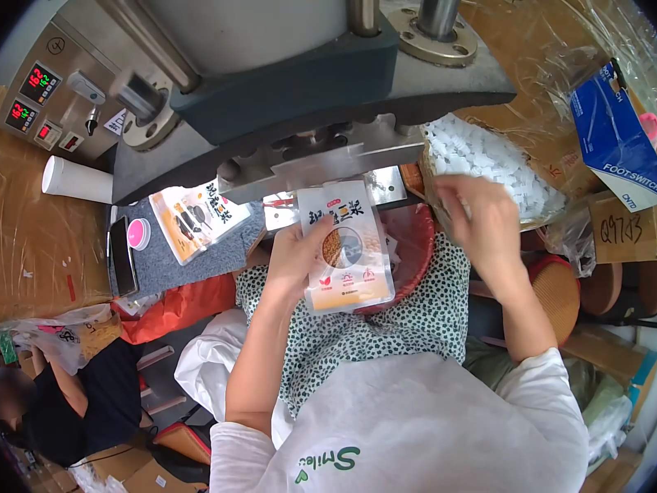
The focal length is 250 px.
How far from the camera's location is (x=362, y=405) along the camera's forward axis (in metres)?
0.229

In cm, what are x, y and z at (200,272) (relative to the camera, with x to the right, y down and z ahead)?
(-20.8, 4.1, 37.4)

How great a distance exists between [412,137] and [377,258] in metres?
0.147

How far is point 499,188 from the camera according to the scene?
206 mm

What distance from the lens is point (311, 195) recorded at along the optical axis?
31.7cm

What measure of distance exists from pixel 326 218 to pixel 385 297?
4.72 inches

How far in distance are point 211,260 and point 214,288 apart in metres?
0.400

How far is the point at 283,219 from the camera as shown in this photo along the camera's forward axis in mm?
377

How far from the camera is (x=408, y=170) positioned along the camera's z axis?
0.357 m

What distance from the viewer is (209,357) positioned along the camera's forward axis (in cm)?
54.7

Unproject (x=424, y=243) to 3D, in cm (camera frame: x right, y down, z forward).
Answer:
(21.9, -0.8, 55.0)

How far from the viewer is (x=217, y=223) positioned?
374mm

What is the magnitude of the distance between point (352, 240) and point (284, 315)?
12.0 centimetres

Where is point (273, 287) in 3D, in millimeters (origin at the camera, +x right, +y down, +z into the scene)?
(-61, 45, 276)

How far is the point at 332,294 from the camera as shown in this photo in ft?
0.967

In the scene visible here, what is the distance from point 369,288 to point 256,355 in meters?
0.160

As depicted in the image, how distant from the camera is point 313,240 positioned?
29.1 centimetres

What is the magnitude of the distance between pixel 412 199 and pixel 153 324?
713 mm
